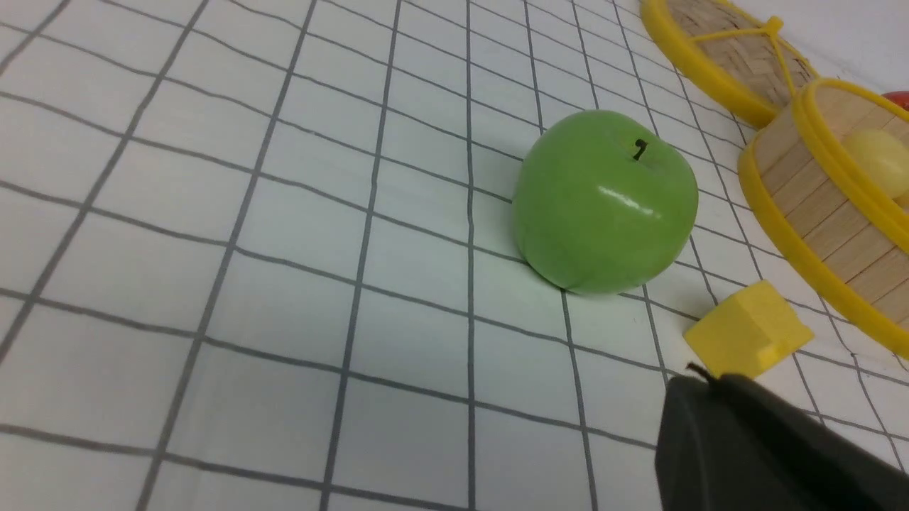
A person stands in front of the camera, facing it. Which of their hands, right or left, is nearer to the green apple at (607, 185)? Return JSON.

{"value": "left"}

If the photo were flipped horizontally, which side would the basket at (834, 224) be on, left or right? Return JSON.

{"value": "left"}

